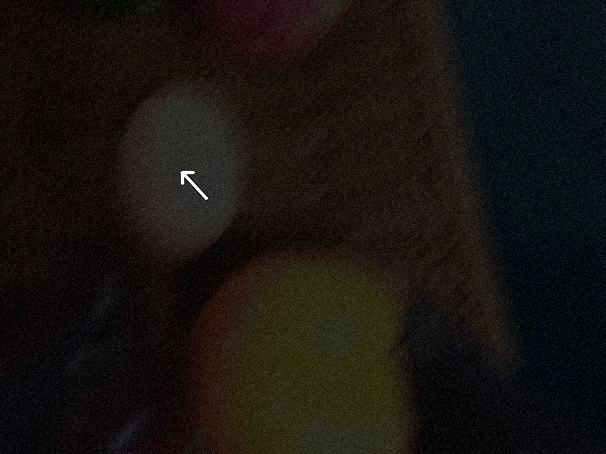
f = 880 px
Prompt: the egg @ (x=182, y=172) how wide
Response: 4.3 centimeters

